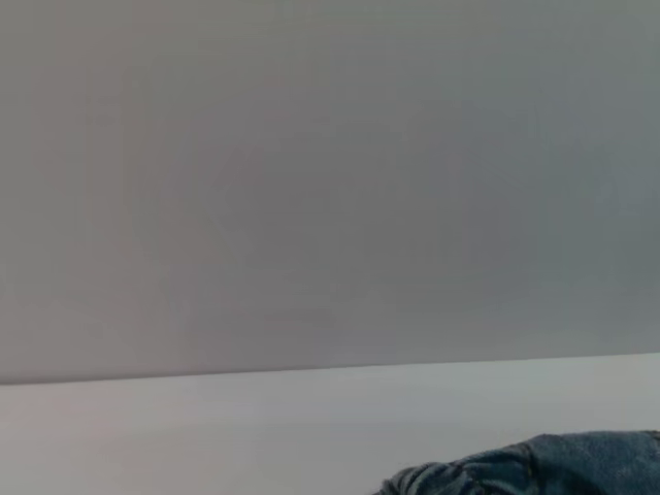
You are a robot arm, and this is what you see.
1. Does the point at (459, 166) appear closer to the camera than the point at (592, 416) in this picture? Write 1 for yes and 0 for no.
1
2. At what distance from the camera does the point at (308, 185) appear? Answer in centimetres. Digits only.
37.7
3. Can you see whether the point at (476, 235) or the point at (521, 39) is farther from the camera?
point at (476, 235)
